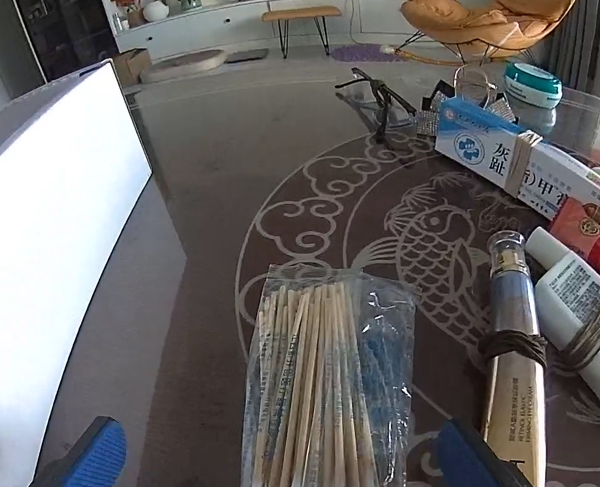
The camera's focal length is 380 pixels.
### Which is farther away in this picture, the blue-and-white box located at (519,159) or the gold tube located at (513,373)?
Farther: the blue-and-white box

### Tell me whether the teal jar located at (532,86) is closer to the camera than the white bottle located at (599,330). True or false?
false

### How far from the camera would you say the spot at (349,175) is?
Around 24.9 centimeters.

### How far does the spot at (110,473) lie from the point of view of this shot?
Close to 8.3 centimeters.

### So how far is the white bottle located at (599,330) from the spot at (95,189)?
27.6 centimeters or so.

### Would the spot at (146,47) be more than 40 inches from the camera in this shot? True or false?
true

